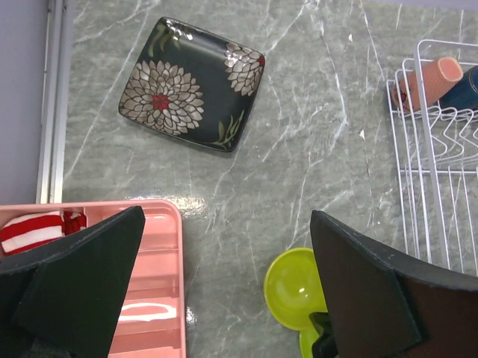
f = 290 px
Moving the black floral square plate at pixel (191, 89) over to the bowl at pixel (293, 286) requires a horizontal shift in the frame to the right.
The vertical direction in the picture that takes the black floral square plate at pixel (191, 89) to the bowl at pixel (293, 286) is down.
